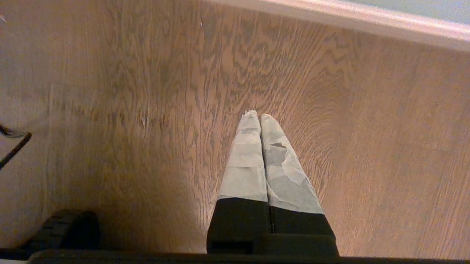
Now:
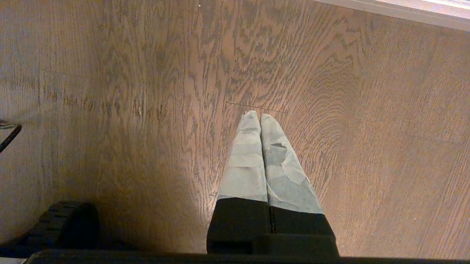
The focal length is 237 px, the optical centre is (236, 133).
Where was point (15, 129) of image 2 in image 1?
[24, 139]
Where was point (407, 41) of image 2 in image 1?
[392, 57]
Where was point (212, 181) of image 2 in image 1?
[211, 189]
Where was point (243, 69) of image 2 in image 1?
[242, 82]
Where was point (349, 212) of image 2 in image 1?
[346, 220]
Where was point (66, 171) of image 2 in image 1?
[69, 180]
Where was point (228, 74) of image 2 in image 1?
[228, 87]
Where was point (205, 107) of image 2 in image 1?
[206, 118]
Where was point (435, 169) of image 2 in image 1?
[426, 176]
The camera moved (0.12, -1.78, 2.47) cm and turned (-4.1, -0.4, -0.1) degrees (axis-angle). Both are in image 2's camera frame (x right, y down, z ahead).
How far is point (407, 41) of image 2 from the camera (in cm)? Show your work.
Same point in image 1: (392, 57)
Lens distortion: small
With the camera's turn undone = (392, 57) rotated by (4.1, 0.4, 0.1) degrees = (399, 38)
Disparity in x = 399 - 407 = -8 px, too small to triangulate
Estimated depth: about 45.6 cm
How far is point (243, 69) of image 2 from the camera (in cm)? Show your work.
Same point in image 1: (242, 82)
Lens distortion: small
With the camera's turn undone = (242, 82) rotated by (4.1, 0.4, 0.1) degrees = (244, 64)
Disparity in y = 64 - 69 = -5 px, too small to triangulate
Estimated depth: about 47.0 cm
